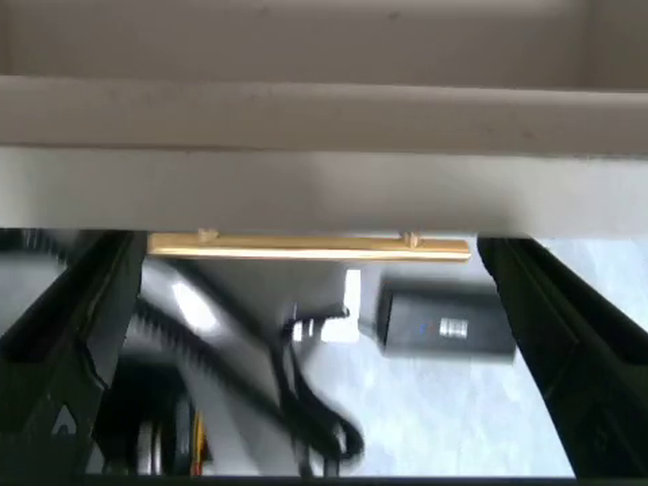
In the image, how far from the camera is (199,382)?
1.315 ft

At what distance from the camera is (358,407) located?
0.720 meters

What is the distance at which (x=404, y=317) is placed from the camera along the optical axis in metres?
0.660

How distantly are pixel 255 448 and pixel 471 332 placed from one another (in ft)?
1.244

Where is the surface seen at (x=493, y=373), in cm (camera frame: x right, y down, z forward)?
(26.1, 20.3, 71.4)

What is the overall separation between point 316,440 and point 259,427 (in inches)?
2.49

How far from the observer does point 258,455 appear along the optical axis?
1.436 feet

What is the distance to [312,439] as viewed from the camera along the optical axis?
44.8 centimetres

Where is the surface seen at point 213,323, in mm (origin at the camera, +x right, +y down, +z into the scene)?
(-103, 74, 403)

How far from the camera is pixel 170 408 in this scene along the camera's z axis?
1.410 ft

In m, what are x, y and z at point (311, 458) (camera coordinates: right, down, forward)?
(-0.014, 0.219, 0.449)

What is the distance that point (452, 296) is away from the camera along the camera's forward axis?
65.8cm

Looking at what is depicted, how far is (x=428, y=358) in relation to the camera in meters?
0.687

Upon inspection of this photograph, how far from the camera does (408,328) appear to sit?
0.665 metres

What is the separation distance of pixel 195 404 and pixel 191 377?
0.034m
